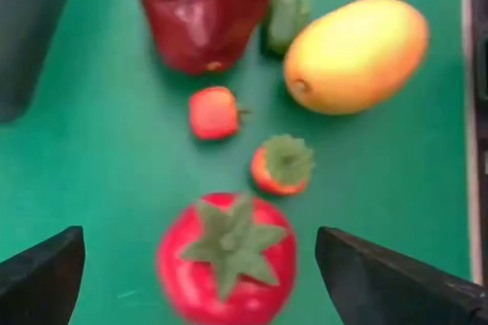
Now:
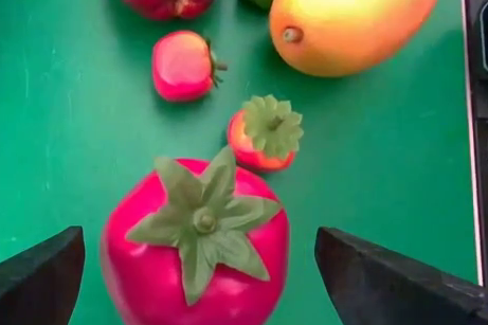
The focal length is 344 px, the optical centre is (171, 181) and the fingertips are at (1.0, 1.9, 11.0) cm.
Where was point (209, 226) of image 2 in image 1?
[233, 246]
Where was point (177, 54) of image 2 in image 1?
[208, 107]
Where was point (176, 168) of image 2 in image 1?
[209, 206]
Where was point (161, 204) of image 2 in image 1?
[199, 233]
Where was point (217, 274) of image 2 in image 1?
[240, 281]
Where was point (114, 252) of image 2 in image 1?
[167, 265]
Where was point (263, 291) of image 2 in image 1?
[274, 293]
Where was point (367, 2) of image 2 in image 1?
[361, 61]
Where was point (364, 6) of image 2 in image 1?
[359, 64]
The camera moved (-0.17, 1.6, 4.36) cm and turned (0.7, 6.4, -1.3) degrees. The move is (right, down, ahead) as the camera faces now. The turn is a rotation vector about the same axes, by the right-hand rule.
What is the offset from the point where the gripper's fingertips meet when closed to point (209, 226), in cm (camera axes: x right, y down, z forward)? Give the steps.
In image 1: (233, 246)
Lens distortion: small
Corrected for the turn = (233, 246) rotated by (-0.7, -6.4, 1.3) degrees = (193, 250)
Disparity in y = 250 - 226 = 24 px
Pixels from centre = 250 - 181 = 69 px
Depth = (focal length * move down - pixels from centre * move ahead) / disparity = (344 * 1.6 - 69 * 4.36) / 24 = (550.4 - 300.84) / 24 = 249.56 / 24 = 10.4 cm
Right of the camera = (x - centre x) * depth / focal length = (209 - 171) * 10.4 / 344 = 1.1 cm
Down from the camera = (y - centre y) * depth / focal length = (226 - 181) * 10.4 / 344 = 1.4 cm
From the fingertips = (right, down, depth) - fingertips = (1.1, 1.4, 10.4) - (1.0, 1.9, 11.0) = (0.1, -0.5, -0.6) cm
Between the fingers? yes
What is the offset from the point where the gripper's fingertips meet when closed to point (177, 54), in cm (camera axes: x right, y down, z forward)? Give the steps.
In image 1: (208, 107)
Lens distortion: small
Corrected for the turn = (208, 107) rotated by (-0.7, -6.4, 1.3) degrees = (171, 112)
Disparity in y = 112 - 54 = 58 px
Pixels from centre = 112 - 181 = -69 px
Depth = (focal length * move down - pixels from centre * move ahead) / disparity = (344 * 1.6 - (-69) * 4.36) / 58 = (550.4 - (-300.84)) / 58 = 851.24 / 58 = 14.7 cm
Right of the camera = (x - centre x) * depth / focal length = (177 - 171) * 14.7 / 344 = 0.3 cm
Down from the camera = (y - centre y) * depth / focal length = (54 - 181) * 14.7 / 344 = -5.4 cm
From the fingertips = (right, down, depth) - fingertips = (0.3, -5.4, 14.7) - (1.0, 1.9, 11.0) = (-0.7, -7.3, 3.7) cm
Between the fingers? no
